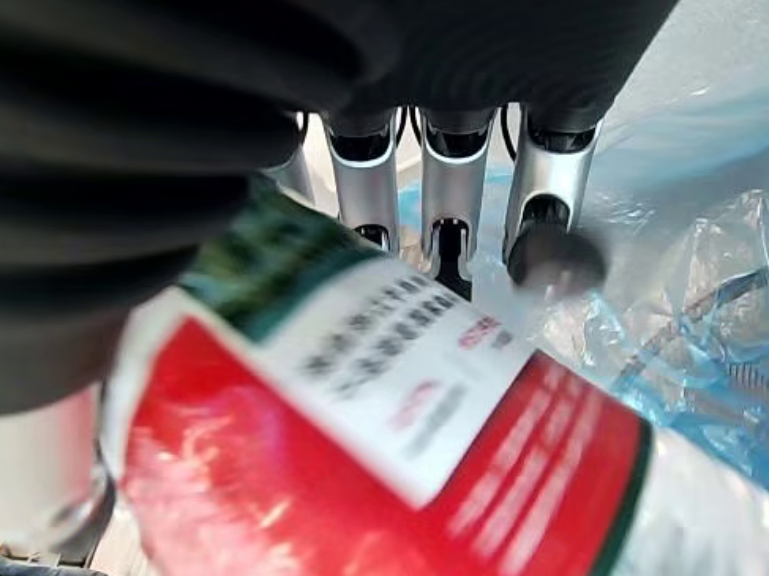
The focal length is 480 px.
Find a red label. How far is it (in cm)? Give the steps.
Location: (264, 521)
Opposite edges: (127, 465), (615, 512)
Size in pixels = √((615 − 127)² + (512 − 465)²) = 490 px
Real size ≈ 7.4 cm
Distance from the camera = focal length × real size ÷ size in pixels = 480 × 7.4 ÷ 490 = 7.2 cm
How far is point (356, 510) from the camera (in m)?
0.066
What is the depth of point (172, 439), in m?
0.072
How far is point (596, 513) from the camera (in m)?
0.067
